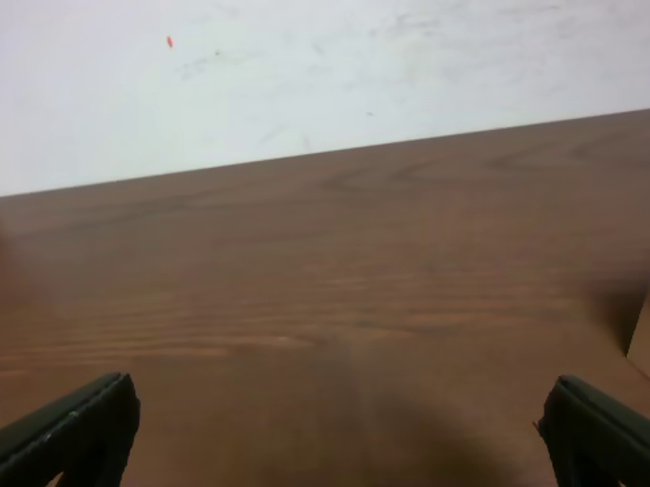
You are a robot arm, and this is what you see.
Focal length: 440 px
measured depth of the surface at (634,341): 10 inches
the white wall @ (305,68) depth estimate: 21 inches
the surface at (229,313) depth: 14 inches
nearer of the surface at (402,71) and the surface at (626,236): the surface at (626,236)
estimated 3D distance, the white wall @ (305,68) to the surface at (634,341): 18 inches
the surface at (302,177) distance to camera: 22 inches
dist the surface at (547,112) to the surface at (229,313): 19 inches
